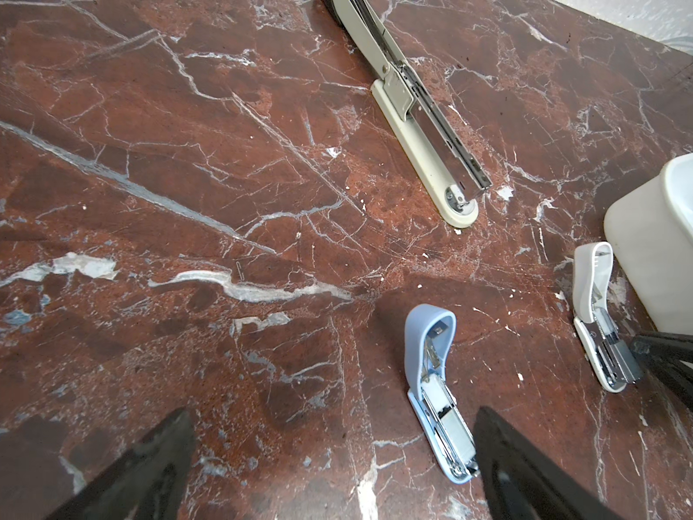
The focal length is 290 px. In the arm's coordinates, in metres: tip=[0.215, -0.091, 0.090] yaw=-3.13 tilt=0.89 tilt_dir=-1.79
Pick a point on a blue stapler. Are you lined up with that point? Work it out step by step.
Blue stapler: at (430, 322)
Spot straight below the gripper: (290, 410)
Error right in the picture ~ 0.061 m
Error up in the picture ~ 0.039 m
Picture right, in the arm's axes = (cos(yaw), sin(yaw)) = (cos(-3.13), sin(-3.13)) = (-1.000, -0.012)
Picture up, in the arm's axes = (-sin(yaw), cos(yaw)) = (0.012, -1.000)
Move = error right * picture right + error up * picture up = 0.061 * (-1.000, -0.012) + 0.039 * (0.012, -1.000) = (-0.061, -0.040) m
New position = tip + move = (0.215, -0.091) + (-0.061, -0.040) = (0.154, -0.131) m
Distance to move = sqrt((-0.061)**2 + (-0.040)**2) = 0.073 m
Lined up (within 0.02 m)? 0.073 >= 0.02, so no
